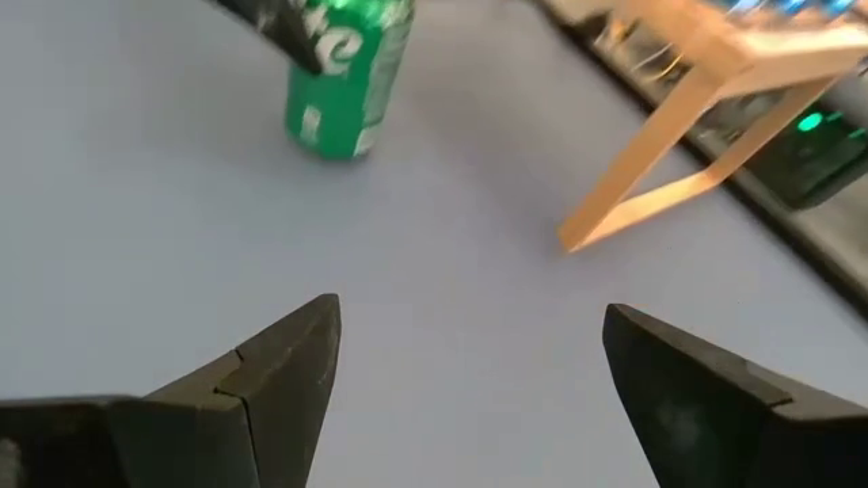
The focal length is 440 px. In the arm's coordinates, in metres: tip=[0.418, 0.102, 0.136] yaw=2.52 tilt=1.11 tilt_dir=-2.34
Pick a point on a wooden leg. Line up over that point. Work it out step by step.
Wooden leg: pixel (692, 96)
Where the gripper would land: (381, 469)
Gap right in the picture ≈ 0.129 m
Gap up in the picture ≈ 0.156 m
Picture right, in the arm's axes = (cos(yaw), sin(yaw)) = (cos(2.52), sin(2.52)) = (-0.813, 0.582)
Picture up, in the arm's axes = (-sin(yaw), cos(yaw)) = (-0.582, -0.813)
Move = gap right × picture right + gap up × picture up = 0.129 × (-0.813, 0.582) + 0.156 × (-0.582, -0.813) = (-0.196, -0.052) m
New position = tip + move = (0.418, 0.102) + (-0.196, -0.052) = (0.222, 0.050) m
Length of the move = √((-0.196)² + (-0.052)²) = 0.203 m
Already lined up (within 0.02 m)? 0.203 ≥ 0.02, so no
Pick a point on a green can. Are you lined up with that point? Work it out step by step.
Green can: pixel (357, 27)
Where the gripper would land: (381, 469)
Gap right in the picture ≈ -0.051 m
Gap up in the picture ≈ 0.188 m
Picture right, in the arm's axes = (cos(yaw), sin(yaw)) = (cos(2.52), sin(2.52)) = (-0.813, 0.582)
Picture up, in the arm's axes = (-sin(yaw), cos(yaw)) = (-0.582, -0.813)
Move = gap right × picture right + gap up × picture up = -0.051 × (-0.813, 0.582) + 0.188 × (-0.582, -0.813) = (-0.068, -0.183) m
New position = tip + move = (0.418, 0.102) + (-0.068, -0.183) = (0.350, -0.081) m
Length of the move = √((-0.068)² + (-0.183)²) = 0.195 m
Lined up (within 0.02 m)? 0.195 ≥ 0.02, so no
